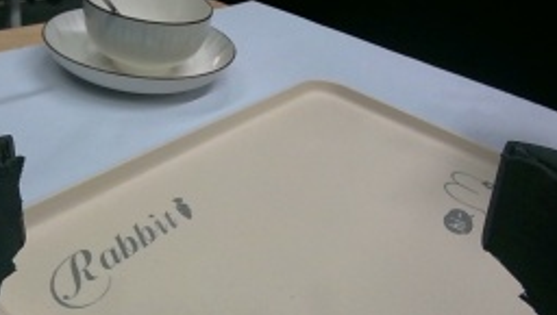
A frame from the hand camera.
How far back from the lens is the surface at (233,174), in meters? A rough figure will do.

I'd estimate 0.33 m.

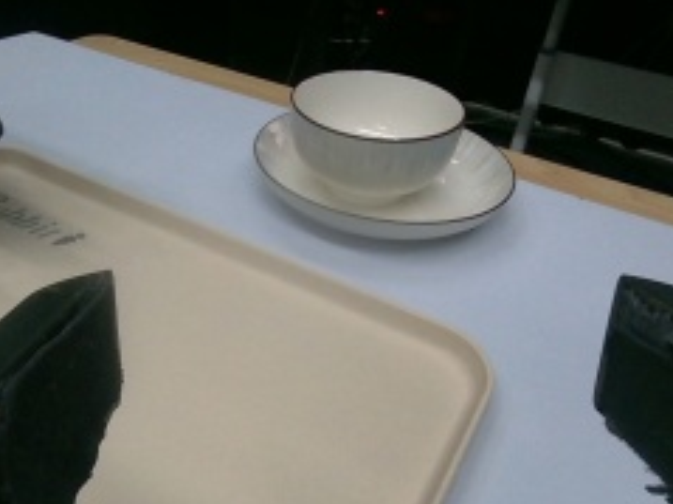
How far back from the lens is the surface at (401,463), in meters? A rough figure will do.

I'd estimate 0.26 m.

